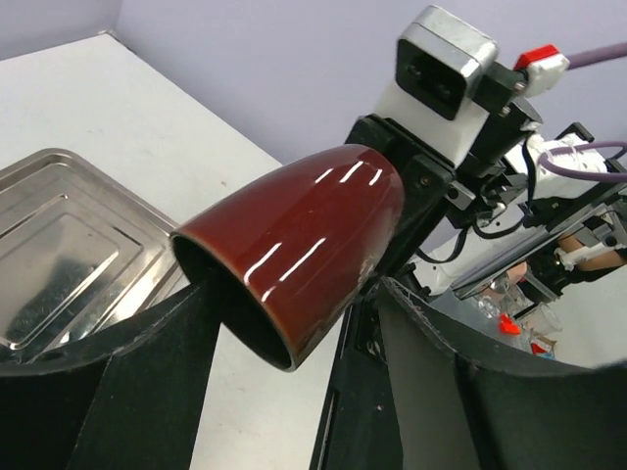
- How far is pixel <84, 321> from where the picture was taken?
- About 0.445 metres
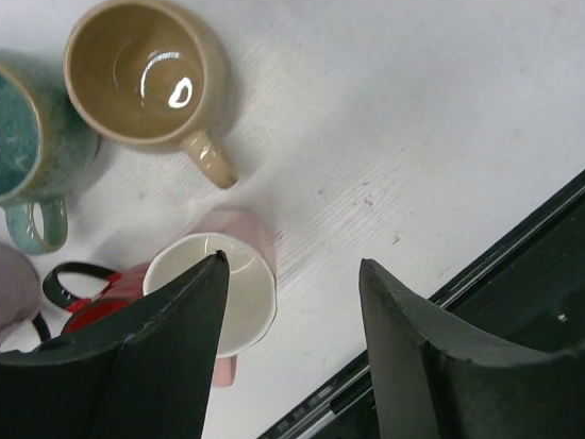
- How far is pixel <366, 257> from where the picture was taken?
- About 0.373 metres
